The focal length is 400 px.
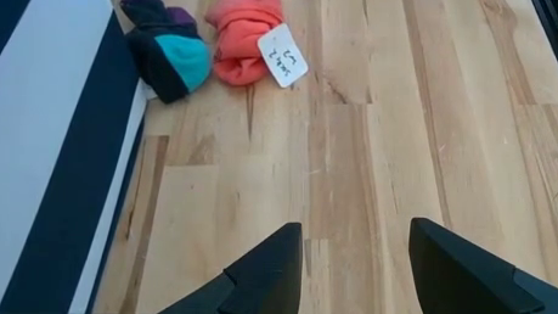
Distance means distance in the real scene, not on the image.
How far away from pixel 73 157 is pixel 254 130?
0.14 metres

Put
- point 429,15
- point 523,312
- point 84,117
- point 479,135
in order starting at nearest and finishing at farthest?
point 523,312 → point 84,117 → point 479,135 → point 429,15

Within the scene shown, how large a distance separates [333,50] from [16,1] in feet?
0.86

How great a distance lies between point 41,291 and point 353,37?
332 millimetres

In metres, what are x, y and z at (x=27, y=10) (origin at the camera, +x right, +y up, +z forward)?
(-0.121, 0.071, 0.208)

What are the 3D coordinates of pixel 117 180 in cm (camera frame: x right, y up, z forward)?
(-12.2, -1.8, 31.5)

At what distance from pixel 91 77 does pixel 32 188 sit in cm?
8.9

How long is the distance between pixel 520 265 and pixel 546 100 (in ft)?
0.54

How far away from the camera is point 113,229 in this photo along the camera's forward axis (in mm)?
312

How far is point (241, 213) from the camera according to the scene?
1.016ft

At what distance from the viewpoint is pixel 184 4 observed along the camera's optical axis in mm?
449

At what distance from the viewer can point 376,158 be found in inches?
12.69

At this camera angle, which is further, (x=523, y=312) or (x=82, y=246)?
(x=82, y=246)

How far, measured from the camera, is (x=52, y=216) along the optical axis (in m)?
0.24

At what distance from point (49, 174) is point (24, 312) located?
0.237 ft

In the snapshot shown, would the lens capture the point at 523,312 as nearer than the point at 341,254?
Yes

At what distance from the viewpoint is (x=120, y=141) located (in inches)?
12.61

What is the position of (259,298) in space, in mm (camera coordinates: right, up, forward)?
(-3, -23, 63)

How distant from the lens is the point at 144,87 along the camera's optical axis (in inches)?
14.42

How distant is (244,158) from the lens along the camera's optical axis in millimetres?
336

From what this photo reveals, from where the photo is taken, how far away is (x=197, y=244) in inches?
11.84

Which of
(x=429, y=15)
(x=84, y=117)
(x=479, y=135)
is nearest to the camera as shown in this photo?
(x=84, y=117)

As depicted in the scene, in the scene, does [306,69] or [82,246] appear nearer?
[82,246]
